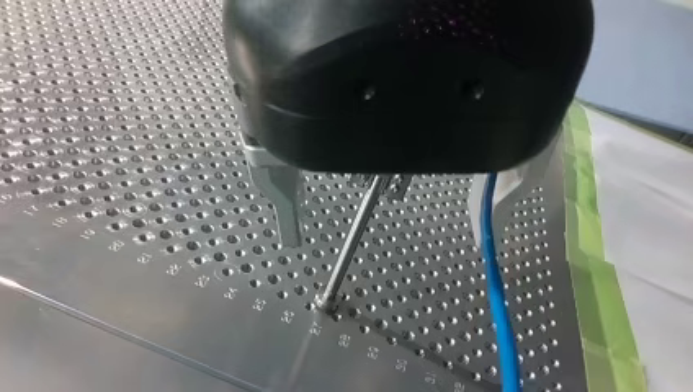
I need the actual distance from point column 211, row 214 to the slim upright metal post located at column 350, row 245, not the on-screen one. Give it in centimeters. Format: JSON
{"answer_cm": 12.4}
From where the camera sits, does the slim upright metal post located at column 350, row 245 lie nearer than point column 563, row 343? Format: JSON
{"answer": true}
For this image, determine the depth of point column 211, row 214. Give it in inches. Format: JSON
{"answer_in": 14.6}
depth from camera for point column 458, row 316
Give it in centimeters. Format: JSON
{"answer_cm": 36.8}
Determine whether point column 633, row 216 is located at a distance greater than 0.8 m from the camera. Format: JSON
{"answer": false}
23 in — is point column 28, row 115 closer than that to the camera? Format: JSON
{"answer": true}
